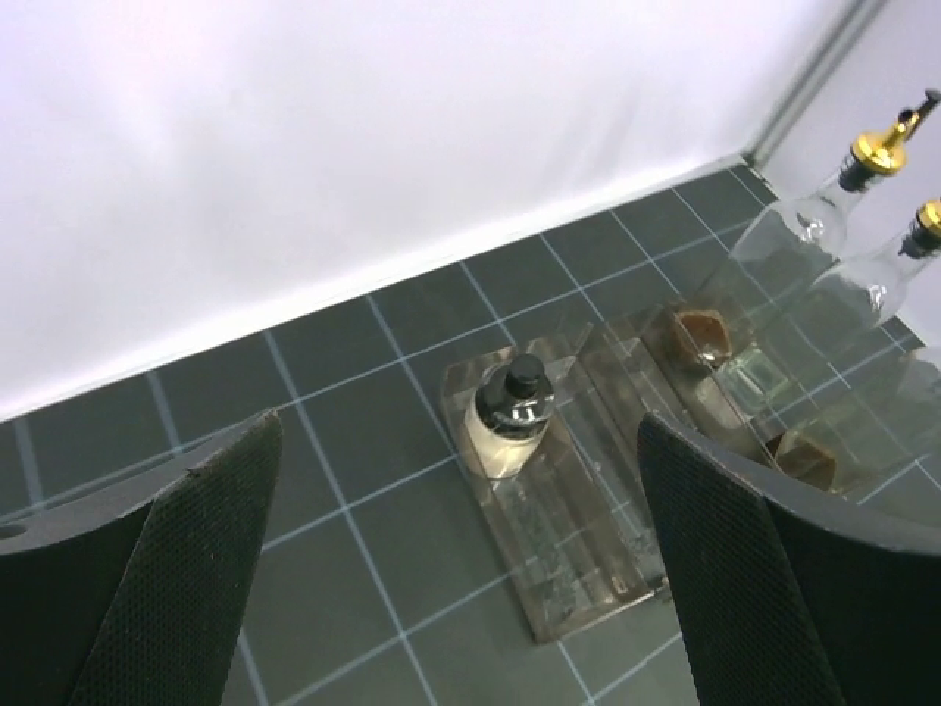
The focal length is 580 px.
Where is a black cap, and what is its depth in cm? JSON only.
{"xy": [524, 374], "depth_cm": 39.4}
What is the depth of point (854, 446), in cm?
45.9
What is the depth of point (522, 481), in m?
0.507
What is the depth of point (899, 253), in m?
0.388
